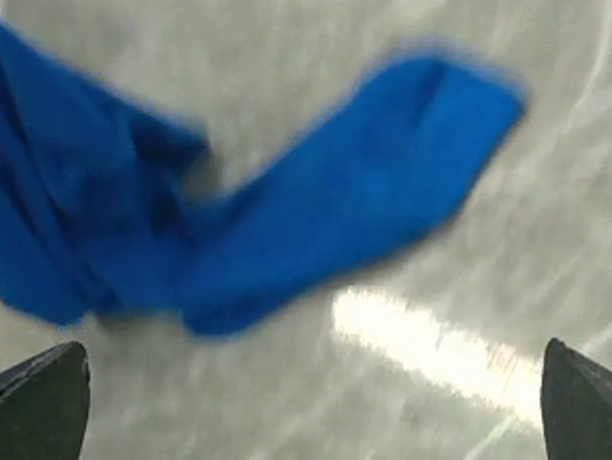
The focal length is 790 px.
From the lens, the spot at pixel (x=570, y=225) is about 42.0 cm away.
Seen from the camera, the spot at pixel (x=574, y=398) lies at a depth of 12.4 cm.
Of the spot at pixel (x=99, y=394) and the spot at pixel (x=332, y=392), the one in front from the camera's view is the spot at pixel (x=332, y=392).
The scene depth at the spot at pixel (x=209, y=310) is 49.7 cm.
